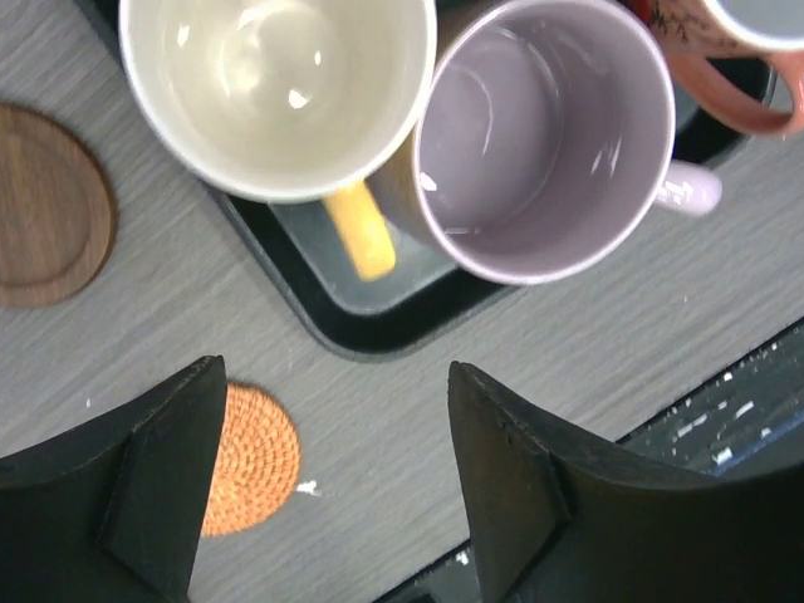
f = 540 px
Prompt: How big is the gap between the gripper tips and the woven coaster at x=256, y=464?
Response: about 16.9 cm

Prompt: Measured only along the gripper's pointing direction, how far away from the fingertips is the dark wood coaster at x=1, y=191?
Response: about 10.3 cm

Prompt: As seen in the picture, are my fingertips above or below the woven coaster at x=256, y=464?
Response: above

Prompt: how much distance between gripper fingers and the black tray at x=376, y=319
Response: about 12.9 cm

